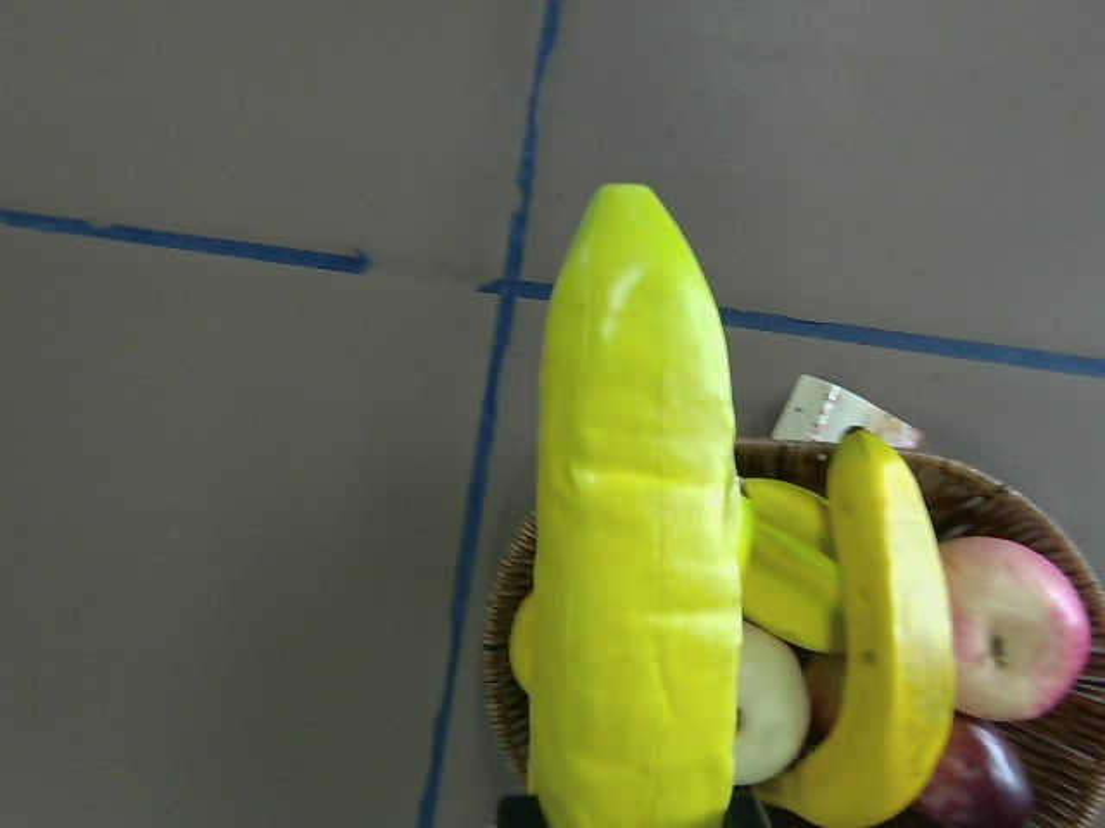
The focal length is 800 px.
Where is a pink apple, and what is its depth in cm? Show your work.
Pixel: (1019, 613)
Edge pixels: (1011, 543), (1028, 716)
Span in the image = sqrt((1028 - 1011)**2 + (716 - 543)**2) = 174 px
Physical span ~ 7.4 cm
Depth = focal length * physical span / span in the image = 800 * 7.4 / 174 = 34.0 cm
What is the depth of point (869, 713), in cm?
30.4
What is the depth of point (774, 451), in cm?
40.3
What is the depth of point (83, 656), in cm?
50.0
